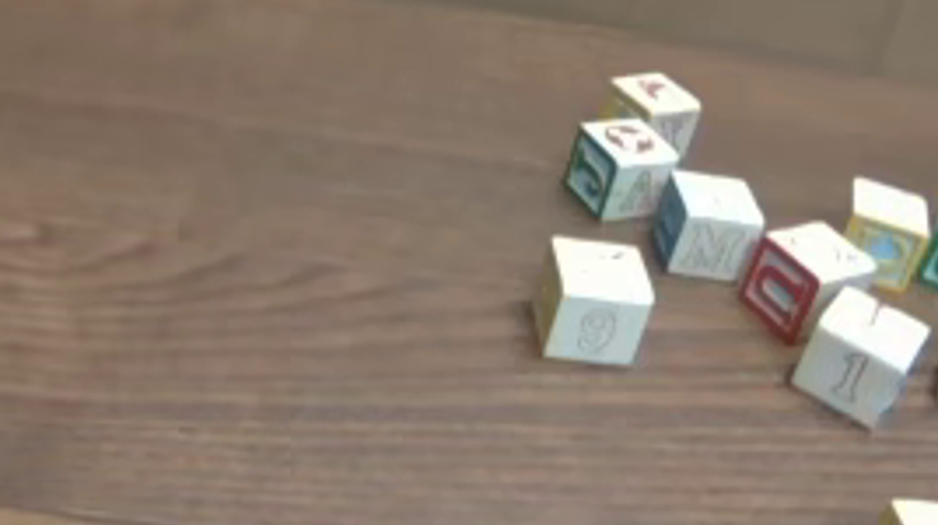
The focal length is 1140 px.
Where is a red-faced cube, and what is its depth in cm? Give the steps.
Pixel: (810, 264)
Edges: (756, 314), (843, 237)
Size in pixels = √((843 - 756)² + (314 - 237)²) = 116 px
Physical size ≈ 4.1 cm
Depth = focal length × physical size / size in pixels = 1140 × 4.1 / 116 = 40.3 cm
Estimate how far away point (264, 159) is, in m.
0.449
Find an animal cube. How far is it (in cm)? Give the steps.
Pixel: (593, 299)
Edges: (584, 362), (601, 244)
Size in pixels = √((601 - 584)² + (362 - 244)²) = 119 px
Physical size ≈ 3.9 cm
Depth = focal length × physical size / size in pixels = 1140 × 3.9 / 119 = 37.4 cm
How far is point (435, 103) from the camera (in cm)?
51.5
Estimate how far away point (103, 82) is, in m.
0.478
